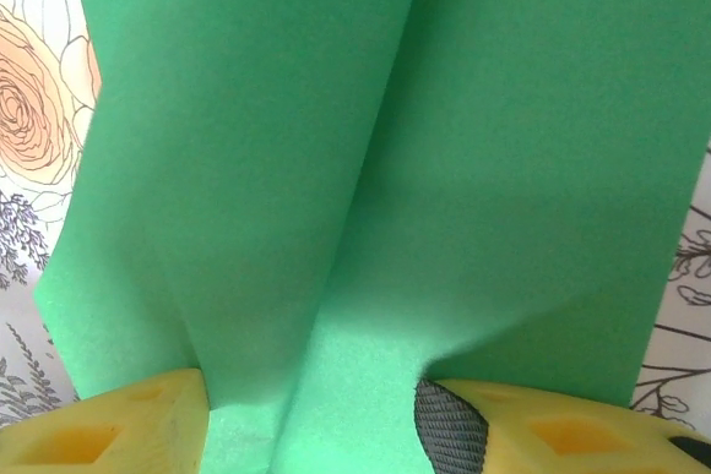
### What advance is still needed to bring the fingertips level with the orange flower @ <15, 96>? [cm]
4 cm.

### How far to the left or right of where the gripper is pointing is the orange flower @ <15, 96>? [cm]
7 cm to the left.

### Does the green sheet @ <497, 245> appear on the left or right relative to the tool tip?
Right.

